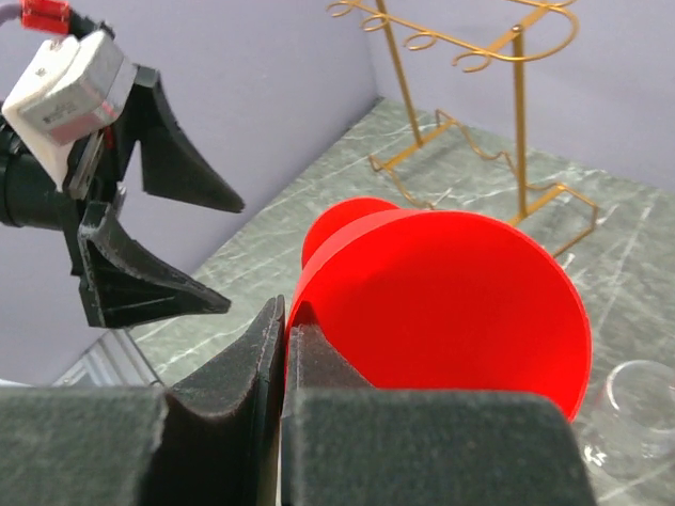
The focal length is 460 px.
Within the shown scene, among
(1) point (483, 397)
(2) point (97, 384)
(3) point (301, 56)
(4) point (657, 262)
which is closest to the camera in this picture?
(1) point (483, 397)

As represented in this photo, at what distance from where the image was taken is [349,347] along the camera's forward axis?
136 mm

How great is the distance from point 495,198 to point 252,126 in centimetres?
44.0

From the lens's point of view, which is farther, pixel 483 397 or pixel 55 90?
pixel 55 90

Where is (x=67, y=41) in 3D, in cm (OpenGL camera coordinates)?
(-12.4, 9.7, -20.3)

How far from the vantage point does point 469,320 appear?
0.137m

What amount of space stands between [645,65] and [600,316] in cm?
31.4

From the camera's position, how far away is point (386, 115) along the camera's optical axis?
0.967 meters

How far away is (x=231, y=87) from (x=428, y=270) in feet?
2.409

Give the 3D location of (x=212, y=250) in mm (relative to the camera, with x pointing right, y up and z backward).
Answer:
(-244, 5, -883)

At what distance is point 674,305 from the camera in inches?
23.21

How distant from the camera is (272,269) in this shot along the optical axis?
81.0 cm

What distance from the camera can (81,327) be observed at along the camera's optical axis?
79.4 cm

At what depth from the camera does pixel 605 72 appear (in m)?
0.631

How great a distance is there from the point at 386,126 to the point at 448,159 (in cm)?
16.7

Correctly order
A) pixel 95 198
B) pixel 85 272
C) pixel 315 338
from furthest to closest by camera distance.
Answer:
pixel 95 198
pixel 85 272
pixel 315 338

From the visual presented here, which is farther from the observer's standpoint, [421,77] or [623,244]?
[421,77]

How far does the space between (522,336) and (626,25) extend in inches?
23.67

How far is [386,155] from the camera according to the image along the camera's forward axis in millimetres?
897

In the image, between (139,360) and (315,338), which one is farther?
(139,360)

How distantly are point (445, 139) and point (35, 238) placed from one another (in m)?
0.717

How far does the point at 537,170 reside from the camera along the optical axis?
0.771 metres

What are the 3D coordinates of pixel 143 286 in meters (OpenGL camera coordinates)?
(-0.119, -0.021, -0.276)
